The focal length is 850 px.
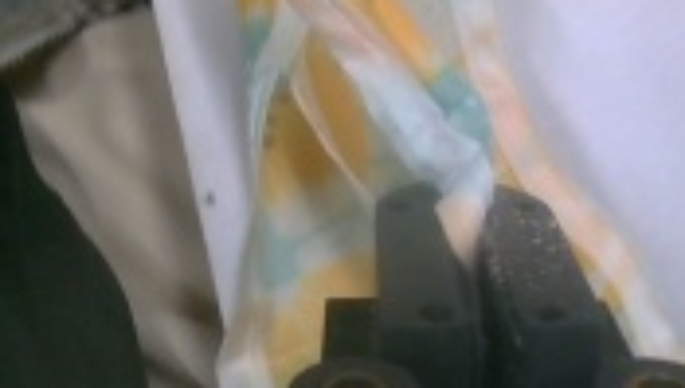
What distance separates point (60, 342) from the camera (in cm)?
23.4

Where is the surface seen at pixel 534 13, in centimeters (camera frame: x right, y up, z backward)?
(3.3, 3.1, -14.6)

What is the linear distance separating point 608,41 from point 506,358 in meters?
0.08

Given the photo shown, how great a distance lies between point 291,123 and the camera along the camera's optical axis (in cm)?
12.2

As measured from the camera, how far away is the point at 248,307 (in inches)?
4.67

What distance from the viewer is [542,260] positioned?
8.6 cm

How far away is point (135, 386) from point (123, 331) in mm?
17

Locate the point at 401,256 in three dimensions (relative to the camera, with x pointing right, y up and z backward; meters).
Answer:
(0.006, -0.007, -0.089)

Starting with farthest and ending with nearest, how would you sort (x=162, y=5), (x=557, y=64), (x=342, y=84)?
(x=162, y=5), (x=557, y=64), (x=342, y=84)

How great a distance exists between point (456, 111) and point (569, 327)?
4.1 cm

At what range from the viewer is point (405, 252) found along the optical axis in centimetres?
8.9

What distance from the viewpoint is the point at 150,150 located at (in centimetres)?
27.3

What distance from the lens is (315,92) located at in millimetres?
118

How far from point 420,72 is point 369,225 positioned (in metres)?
0.02

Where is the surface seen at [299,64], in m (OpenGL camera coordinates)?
(-0.006, 0.018, -0.121)

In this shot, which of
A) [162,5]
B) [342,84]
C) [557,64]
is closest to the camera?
[342,84]

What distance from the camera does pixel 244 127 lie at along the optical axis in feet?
0.46

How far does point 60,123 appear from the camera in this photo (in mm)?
285

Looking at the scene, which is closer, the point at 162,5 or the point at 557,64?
the point at 557,64

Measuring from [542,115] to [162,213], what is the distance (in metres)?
0.15

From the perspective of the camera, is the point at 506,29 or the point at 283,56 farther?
the point at 506,29

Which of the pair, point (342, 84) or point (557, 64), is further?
point (557, 64)

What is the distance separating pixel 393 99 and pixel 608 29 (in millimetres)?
57
